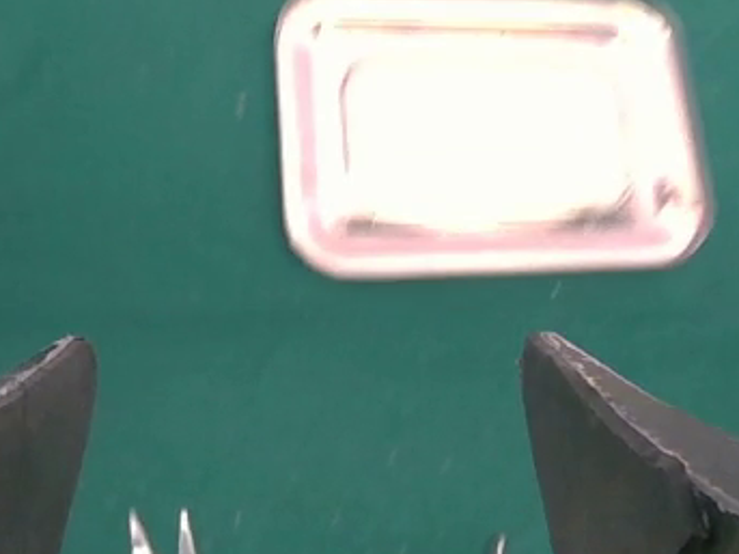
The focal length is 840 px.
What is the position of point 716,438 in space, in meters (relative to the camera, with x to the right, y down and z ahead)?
(0.040, 0.018, 0.098)

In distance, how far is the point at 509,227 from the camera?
1.552 feet

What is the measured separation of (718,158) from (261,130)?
0.28 m

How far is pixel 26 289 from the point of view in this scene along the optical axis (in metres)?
0.41

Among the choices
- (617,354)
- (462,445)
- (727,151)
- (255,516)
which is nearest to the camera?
(255,516)

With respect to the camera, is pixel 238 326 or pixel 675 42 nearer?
pixel 238 326

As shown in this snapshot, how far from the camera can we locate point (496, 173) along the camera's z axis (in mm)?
478

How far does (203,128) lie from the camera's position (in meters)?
0.45

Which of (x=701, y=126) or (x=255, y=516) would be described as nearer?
(x=255, y=516)

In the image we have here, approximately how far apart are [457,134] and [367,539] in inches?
8.80

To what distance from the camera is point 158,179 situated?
43.7 centimetres

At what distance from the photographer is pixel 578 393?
11.7cm

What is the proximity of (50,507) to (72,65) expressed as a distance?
1.196 ft

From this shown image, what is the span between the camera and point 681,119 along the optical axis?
51.2 cm

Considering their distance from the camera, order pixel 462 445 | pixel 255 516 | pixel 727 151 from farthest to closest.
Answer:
pixel 727 151
pixel 462 445
pixel 255 516

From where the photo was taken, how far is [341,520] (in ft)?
1.38

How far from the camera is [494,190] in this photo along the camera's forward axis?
476 millimetres

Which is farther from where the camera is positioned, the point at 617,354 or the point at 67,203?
the point at 617,354

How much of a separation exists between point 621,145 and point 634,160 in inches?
0.46

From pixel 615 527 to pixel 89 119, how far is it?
0.39 m

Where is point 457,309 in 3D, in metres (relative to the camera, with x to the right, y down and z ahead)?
(0.047, 0.017, 0.456)

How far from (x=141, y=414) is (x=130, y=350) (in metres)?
0.03

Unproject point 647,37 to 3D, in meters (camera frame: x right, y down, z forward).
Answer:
(0.175, -0.151, 0.520)
